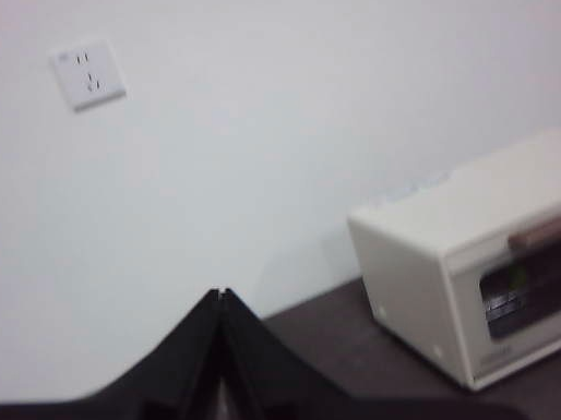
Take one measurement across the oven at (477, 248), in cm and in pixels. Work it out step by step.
Actual size: about 24.9 cm
Opposite edges: (447, 177), (527, 365)
Apparent size = sqrt((527 - 447)^2 + (365 - 177)^2) = 204 px
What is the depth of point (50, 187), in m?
0.794
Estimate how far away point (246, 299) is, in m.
0.909
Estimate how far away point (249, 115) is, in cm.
84.3
